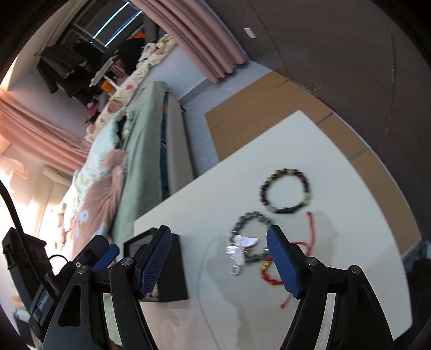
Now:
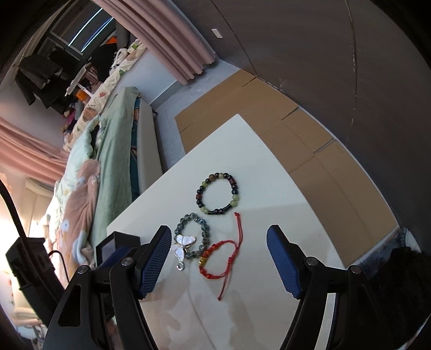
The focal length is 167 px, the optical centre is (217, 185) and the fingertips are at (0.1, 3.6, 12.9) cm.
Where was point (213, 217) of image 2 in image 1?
[280, 217]
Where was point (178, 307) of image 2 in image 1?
[224, 315]
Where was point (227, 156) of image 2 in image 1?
[291, 153]
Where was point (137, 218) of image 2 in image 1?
[176, 213]
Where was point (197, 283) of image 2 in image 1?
[256, 289]
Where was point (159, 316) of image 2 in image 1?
[197, 324]
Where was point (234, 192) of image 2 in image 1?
[305, 190]
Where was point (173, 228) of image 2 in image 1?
[229, 227]
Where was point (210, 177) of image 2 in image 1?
[277, 173]
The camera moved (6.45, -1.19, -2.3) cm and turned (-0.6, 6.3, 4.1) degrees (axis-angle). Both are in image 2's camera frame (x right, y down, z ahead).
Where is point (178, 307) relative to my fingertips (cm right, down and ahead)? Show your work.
In image 1: (224, 315)
Lens distortion: too large to triangulate
Depth by eye ≈ 19.5 cm
Right of the camera ≈ -5.9 cm
Down from the camera ≈ 18.4 cm
Offset = (right, down, depth) - fingertips = (-5.9, 18.4, 19.5) - (0.1, 3.6, 12.9) = (-6.0, 14.8, 6.6) cm
Between the fingers? no
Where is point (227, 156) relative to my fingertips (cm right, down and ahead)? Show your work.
In image 1: (291, 153)
Lens distortion: too large to triangulate
Depth by eye ≈ 24.2 cm
Right of the camera = (x - centre x) * depth / focal length = (227 - 217) * 24.2 / 167 = 1.4 cm
Down from the camera = (y - centre y) * depth / focal length = (156 - 185) * 24.2 / 167 = -4.2 cm
Offset = (right, down, depth) - fingertips = (1.4, -4.2, 24.2) - (0.1, 3.6, 12.9) = (1.3, -7.8, 11.3) cm
Between the fingers? no
